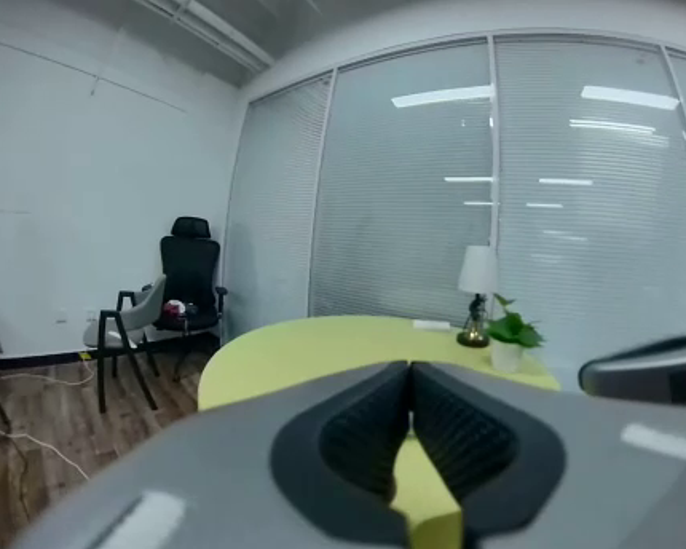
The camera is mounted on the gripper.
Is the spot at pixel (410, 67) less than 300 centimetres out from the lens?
yes
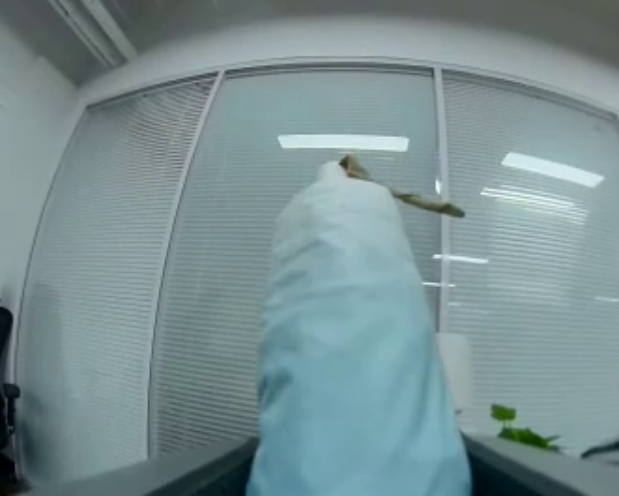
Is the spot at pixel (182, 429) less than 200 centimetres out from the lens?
yes
